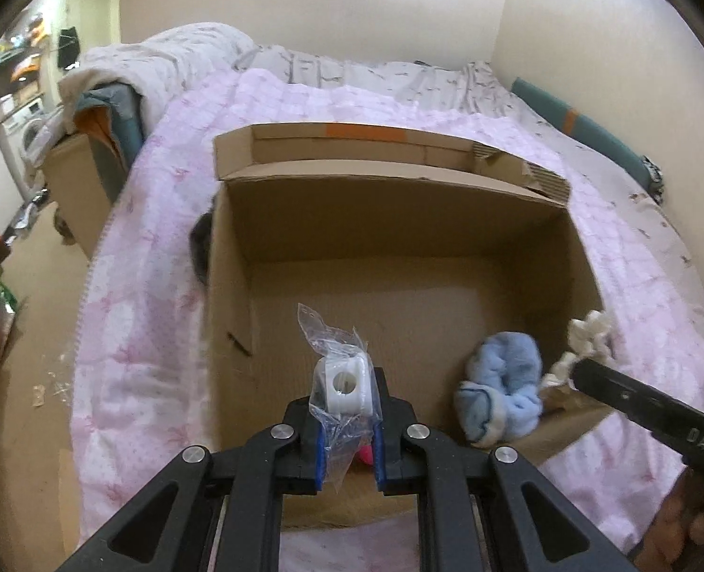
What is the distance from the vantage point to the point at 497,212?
8.47 inches

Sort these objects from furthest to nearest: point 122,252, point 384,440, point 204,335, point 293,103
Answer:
1. point 293,103
2. point 122,252
3. point 204,335
4. point 384,440

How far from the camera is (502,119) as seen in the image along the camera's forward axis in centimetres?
82.2

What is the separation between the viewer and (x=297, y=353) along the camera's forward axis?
0.223 metres

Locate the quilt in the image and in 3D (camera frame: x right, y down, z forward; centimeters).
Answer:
[131, 356], at (-19.6, 6.0, 19.8)

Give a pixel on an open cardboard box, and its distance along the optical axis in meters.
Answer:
(399, 223), 0.220 meters

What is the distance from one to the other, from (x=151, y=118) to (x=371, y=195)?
42.0 cm

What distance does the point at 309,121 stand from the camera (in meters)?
0.584

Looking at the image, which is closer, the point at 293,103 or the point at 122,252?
the point at 122,252

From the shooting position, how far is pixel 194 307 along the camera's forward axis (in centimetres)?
25.0

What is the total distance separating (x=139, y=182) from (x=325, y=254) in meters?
0.285

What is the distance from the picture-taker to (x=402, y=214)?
208 millimetres

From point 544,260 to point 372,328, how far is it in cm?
18.7

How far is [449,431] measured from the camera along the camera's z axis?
0.678 feet

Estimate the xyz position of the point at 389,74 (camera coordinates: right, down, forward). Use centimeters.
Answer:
(15.1, -85.7, 94.4)

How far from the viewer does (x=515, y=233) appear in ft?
0.822

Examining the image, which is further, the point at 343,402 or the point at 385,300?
the point at 385,300

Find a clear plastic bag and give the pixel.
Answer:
[341, 389]

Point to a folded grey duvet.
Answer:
(164,68)

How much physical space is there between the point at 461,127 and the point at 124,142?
79.1cm

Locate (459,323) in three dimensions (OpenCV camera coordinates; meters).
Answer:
(0.101, 0.035, 0.257)
